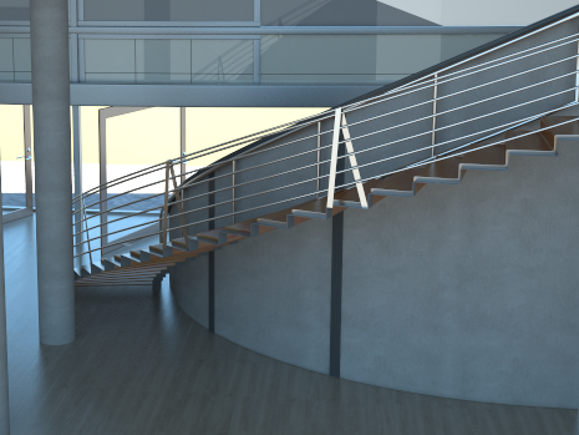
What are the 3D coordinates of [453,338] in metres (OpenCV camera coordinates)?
(1.47, 1.08, 10.17)

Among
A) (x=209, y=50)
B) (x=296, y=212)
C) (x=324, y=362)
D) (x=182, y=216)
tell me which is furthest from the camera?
(x=209, y=50)

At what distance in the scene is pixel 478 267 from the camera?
9.96 meters

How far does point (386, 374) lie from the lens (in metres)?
10.5

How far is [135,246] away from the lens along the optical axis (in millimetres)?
15212

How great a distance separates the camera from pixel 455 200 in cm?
988

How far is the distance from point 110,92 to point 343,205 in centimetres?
642

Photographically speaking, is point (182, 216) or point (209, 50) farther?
point (209, 50)

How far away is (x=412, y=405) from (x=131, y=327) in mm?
3389

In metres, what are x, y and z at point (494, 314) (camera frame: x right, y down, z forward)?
(1.81, 0.85, 10.03)

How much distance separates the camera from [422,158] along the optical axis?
9.89m

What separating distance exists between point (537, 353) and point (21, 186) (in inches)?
362

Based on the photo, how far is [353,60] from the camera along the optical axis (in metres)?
14.7

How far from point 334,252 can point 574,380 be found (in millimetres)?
2389

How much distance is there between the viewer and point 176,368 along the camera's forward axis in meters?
10.8

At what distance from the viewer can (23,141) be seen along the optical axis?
16.5 meters

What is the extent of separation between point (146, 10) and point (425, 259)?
624 centimetres

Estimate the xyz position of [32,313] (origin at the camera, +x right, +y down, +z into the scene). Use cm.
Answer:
(-289, 108, 1231)

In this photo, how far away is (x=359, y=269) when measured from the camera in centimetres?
1037

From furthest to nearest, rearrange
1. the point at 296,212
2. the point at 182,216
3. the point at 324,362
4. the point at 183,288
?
the point at 183,288, the point at 324,362, the point at 182,216, the point at 296,212

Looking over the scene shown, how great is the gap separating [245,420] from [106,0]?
275 inches

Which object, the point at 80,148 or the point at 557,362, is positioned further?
the point at 80,148

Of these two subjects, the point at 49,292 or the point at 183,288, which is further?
the point at 183,288
